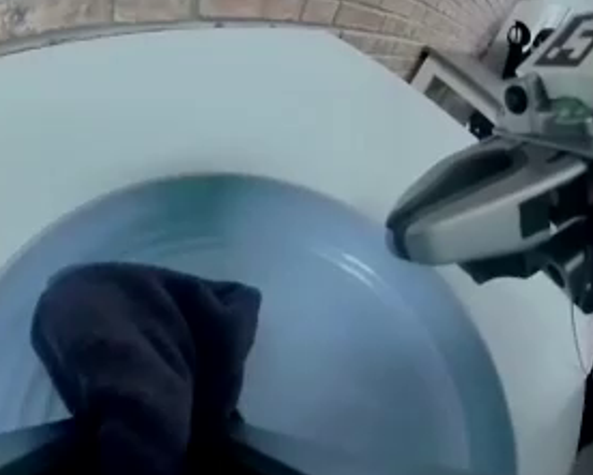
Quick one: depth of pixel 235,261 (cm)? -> 16.7 centimeters from the camera.
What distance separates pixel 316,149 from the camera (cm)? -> Roughly 31.8 centimeters.
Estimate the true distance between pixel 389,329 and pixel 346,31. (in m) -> Close to 0.712 meters.
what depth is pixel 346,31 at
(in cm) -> I'd estimate 70.2 centimeters.
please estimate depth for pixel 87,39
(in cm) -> Looks like 27.3 centimeters.
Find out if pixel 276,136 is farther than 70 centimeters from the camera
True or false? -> false
